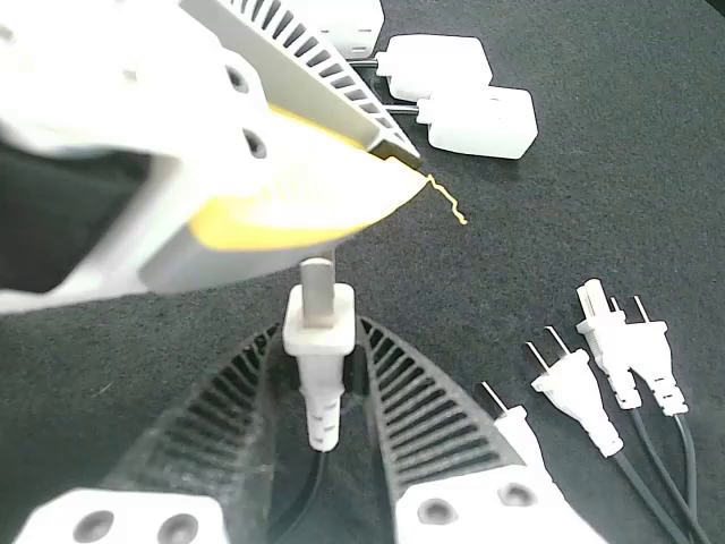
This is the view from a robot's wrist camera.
In camera coordinates, the plug seen at (317, 339) has a depth of 0.115 m.
The range from the camera to the spot at pixel (59, 377) is 0.164 m.
The depth of the spot at pixel (280, 481) is 0.169 m.
The spot at pixel (392, 410) lies at roughly 0.096 m from the camera.
Between the plug seen at (317, 339) and the spot at pixel (280, 481), the distance is 0.078 m.
The depth of the spot at pixel (489, 239) is 0.226 m.
Straight-line distance, the spot at pixel (335, 449) to the spot at pixel (59, 377): 0.093 m.
A straight line from the spot at pixel (209, 201) to the spot at pixel (392, 410) would be 0.053 m long.
